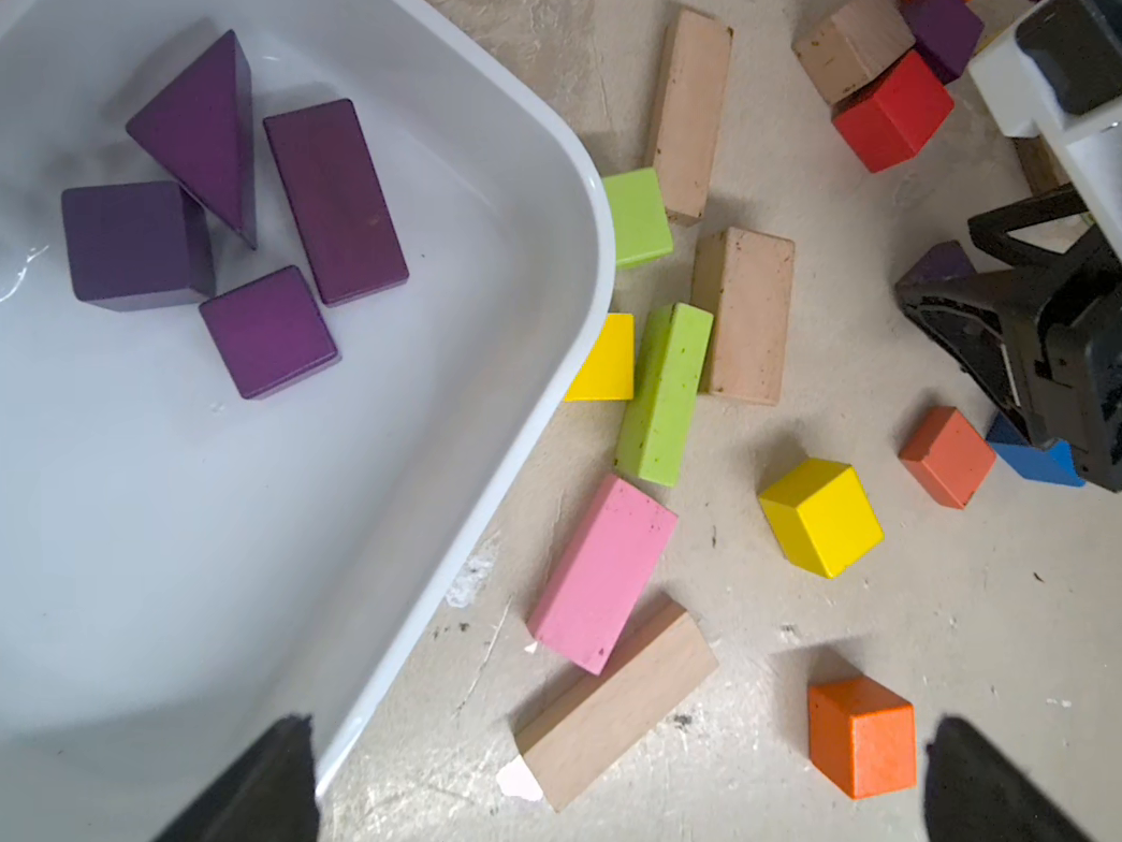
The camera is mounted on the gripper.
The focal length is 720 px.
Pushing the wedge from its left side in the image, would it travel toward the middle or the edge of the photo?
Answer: the middle
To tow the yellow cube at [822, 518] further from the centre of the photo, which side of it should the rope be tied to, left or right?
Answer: right
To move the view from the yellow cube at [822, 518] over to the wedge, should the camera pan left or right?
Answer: left
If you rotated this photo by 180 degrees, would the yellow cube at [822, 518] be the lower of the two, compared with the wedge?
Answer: no
